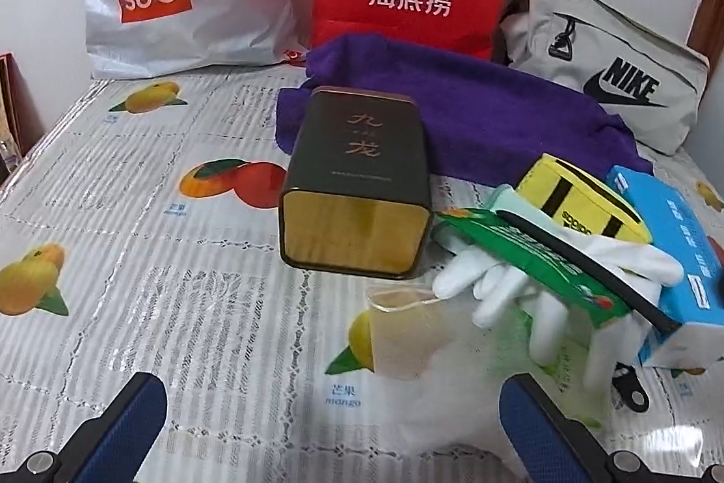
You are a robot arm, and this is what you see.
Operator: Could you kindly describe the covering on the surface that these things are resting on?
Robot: They are resting on a pale, shiny covering printed with fruit and lettering.
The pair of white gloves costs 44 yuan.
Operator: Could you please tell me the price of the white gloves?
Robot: 44 yuan
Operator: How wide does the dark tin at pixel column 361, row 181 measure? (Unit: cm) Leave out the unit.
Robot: 7.5
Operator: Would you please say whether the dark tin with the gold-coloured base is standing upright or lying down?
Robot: The dark tin is lying down on its side.
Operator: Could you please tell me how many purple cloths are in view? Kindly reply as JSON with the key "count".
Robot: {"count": 1}
